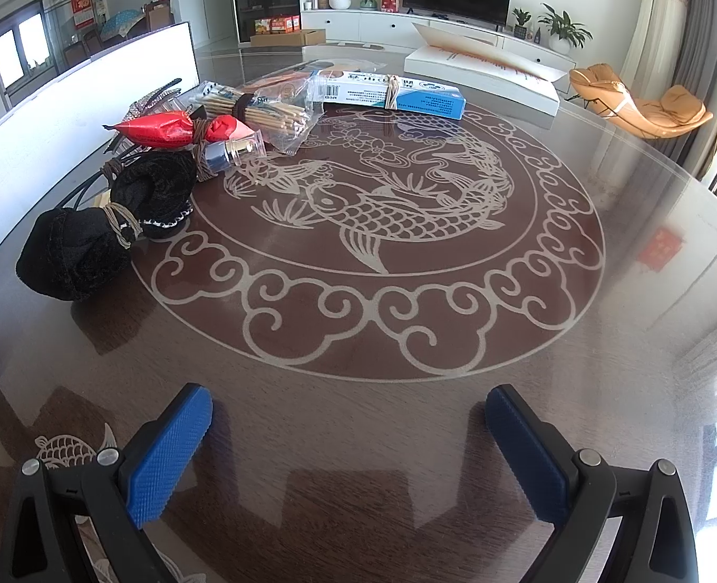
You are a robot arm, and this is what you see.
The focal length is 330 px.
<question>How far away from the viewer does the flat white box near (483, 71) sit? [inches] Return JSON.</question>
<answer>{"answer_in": 12.2}</answer>
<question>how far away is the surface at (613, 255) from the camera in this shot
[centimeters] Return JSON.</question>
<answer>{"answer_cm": 16.3}</answer>
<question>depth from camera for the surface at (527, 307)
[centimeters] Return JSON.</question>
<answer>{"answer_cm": 13.8}</answer>
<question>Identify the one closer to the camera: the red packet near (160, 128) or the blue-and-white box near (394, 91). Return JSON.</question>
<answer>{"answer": "red packet"}</answer>
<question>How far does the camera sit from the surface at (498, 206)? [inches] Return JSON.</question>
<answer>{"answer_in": 7.1}</answer>
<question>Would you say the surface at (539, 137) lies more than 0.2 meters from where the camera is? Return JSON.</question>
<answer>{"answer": true}</answer>
